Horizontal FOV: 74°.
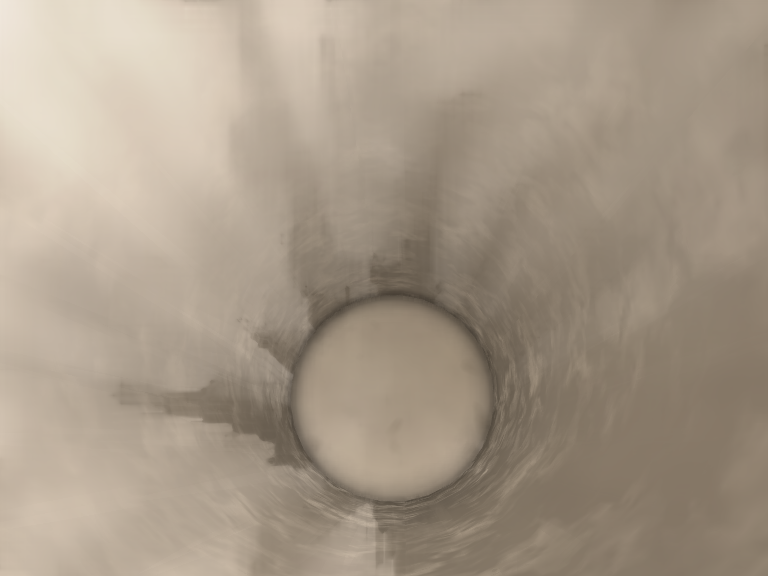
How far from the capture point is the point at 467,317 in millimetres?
783

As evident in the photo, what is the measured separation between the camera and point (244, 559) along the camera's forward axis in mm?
268

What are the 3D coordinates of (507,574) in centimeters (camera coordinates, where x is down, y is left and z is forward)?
(13.2, -5.7, 23.5)

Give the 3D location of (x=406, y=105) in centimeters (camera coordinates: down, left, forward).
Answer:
(-13.8, -1.7, 38.5)

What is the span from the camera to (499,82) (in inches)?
13.00

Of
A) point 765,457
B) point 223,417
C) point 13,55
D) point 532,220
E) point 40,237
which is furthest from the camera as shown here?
point 223,417

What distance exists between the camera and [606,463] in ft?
0.89

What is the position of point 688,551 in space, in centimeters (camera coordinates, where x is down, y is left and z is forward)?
(8.0, -9.2, 15.4)

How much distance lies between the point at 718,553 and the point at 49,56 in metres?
0.32

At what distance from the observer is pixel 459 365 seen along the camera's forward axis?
810 mm

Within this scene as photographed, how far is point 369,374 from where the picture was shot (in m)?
0.81

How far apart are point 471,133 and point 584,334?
0.18 metres

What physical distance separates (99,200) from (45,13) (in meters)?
0.10

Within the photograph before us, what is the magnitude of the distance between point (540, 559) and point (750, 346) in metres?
0.13

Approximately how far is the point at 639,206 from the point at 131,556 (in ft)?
0.99

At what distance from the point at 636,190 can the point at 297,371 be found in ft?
2.06

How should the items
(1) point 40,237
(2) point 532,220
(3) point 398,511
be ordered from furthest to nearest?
(3) point 398,511 → (2) point 532,220 → (1) point 40,237

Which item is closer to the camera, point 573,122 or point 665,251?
point 665,251

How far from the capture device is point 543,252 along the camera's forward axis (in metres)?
0.44

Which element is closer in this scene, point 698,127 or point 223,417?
point 698,127

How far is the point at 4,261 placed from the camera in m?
0.23

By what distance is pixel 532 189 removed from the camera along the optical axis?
39.7 cm

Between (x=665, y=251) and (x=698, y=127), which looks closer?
(x=698, y=127)
